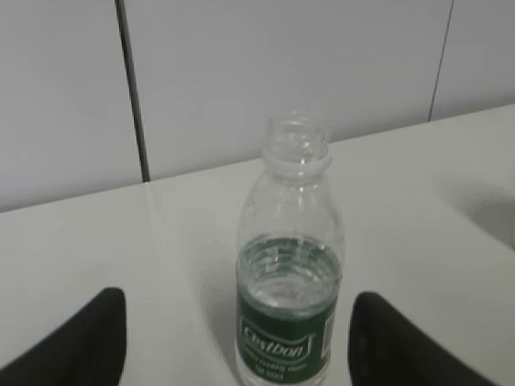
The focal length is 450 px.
the bottle located at column 290, row 289 side relative to gripper (left/right): Right.
TCP to the bottle located at column 290, row 289 along tool axis: 94 mm.
